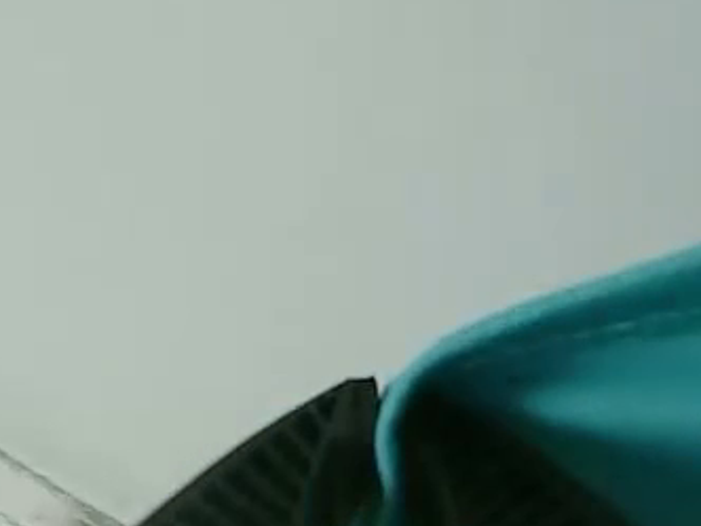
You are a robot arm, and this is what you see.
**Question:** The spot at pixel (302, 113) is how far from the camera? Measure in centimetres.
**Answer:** About 43.6 centimetres

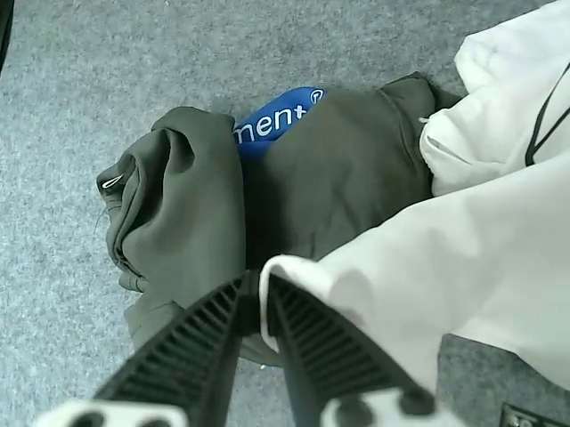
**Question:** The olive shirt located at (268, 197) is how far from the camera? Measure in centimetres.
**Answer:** About 23.3 centimetres

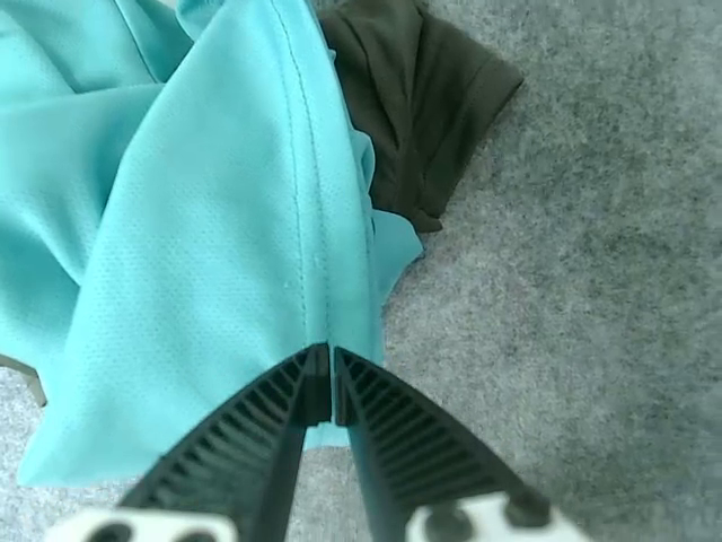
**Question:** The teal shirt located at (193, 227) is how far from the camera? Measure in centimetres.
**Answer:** About 12.5 centimetres

